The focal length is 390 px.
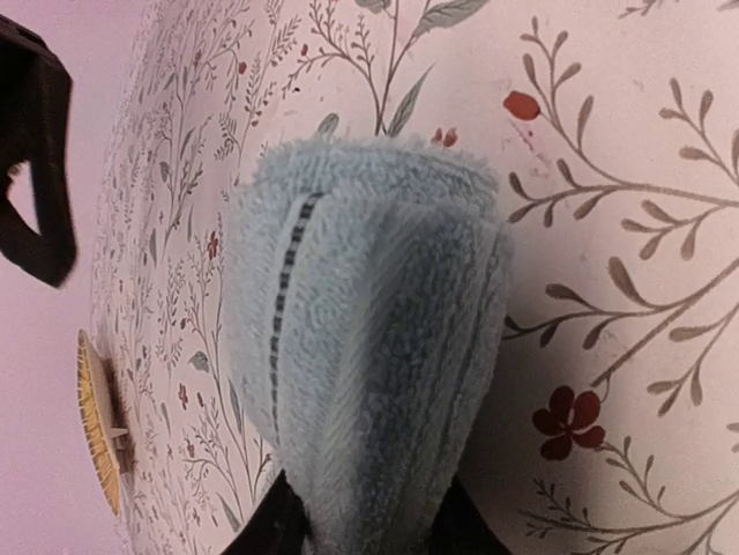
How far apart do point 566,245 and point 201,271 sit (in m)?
0.189

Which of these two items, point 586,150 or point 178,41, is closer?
point 586,150

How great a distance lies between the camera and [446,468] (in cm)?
6.6

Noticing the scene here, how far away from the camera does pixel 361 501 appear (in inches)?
2.46

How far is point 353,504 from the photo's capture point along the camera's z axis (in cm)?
6.3

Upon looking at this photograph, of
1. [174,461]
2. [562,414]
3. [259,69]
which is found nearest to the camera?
[562,414]

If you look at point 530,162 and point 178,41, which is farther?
point 178,41

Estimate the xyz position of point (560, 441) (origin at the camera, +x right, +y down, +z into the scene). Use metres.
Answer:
(0.046, 0.040, 0.080)

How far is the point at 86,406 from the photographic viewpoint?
17.15 inches

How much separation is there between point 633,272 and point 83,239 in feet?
2.164

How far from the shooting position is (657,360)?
0.067 m

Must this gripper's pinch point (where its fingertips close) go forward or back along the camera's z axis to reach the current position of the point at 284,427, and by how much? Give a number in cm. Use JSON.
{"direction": "back", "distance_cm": 2.6}

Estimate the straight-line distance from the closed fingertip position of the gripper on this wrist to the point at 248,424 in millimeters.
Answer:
97

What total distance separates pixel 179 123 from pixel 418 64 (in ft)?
0.715

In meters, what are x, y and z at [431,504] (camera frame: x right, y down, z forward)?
(0.012, 0.044, 0.065)

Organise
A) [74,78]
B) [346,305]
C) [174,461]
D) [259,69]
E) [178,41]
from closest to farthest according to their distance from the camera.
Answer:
[346,305] < [259,69] < [174,461] < [178,41] < [74,78]

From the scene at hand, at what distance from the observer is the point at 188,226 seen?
8.90 inches

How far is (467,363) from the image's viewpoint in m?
0.064

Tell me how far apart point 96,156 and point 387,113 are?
0.588m

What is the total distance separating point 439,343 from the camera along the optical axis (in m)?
0.061

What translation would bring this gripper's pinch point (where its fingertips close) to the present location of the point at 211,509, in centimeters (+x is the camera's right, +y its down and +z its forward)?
(-9.8, 9.8, 11.2)

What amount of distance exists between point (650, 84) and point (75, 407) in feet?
2.429

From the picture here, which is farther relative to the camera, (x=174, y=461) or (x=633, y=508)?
(x=174, y=461)

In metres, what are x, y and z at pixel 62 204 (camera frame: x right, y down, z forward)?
(-0.089, -0.020, 0.091)

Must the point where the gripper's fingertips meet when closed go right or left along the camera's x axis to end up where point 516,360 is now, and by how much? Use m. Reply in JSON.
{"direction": "right", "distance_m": 0.036}

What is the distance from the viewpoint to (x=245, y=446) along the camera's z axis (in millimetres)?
173

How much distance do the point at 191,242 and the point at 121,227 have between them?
0.220 metres
